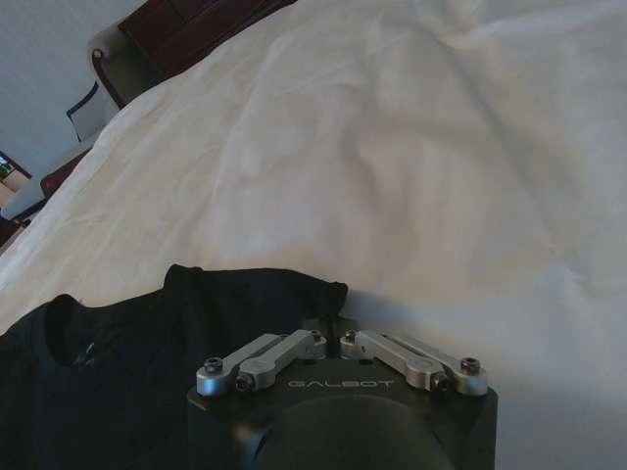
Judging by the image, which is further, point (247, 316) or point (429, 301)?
point (247, 316)

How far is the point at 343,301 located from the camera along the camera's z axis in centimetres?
22.0

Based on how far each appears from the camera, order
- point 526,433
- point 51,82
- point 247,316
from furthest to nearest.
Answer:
point 51,82, point 247,316, point 526,433

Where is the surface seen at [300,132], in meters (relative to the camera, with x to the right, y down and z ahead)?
(-0.009, -0.104, 0.376)

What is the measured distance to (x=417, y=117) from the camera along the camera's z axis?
0.987ft

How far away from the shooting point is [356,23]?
1.660ft

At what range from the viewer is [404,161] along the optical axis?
27.4cm

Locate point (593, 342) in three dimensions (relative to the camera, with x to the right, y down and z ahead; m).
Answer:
(0.109, 0.040, 0.146)

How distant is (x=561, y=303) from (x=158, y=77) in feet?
10.81

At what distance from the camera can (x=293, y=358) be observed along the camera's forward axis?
0.484 ft

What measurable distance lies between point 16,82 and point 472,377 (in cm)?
420.8

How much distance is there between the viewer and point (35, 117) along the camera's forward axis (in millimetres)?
3408

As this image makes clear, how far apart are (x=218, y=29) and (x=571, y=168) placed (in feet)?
8.84

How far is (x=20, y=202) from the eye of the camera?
10.309ft

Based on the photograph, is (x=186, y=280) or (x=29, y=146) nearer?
(x=186, y=280)

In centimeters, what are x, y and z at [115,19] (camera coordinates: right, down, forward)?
(-145.8, -165.5, 284.8)

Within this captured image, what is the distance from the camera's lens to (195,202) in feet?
1.34

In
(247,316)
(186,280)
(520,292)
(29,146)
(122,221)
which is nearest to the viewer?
(520,292)

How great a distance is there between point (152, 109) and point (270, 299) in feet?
2.82

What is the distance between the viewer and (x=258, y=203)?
0.34 metres

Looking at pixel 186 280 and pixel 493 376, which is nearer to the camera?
pixel 493 376

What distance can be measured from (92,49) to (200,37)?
2.139 feet

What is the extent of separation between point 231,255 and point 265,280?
0.06 m
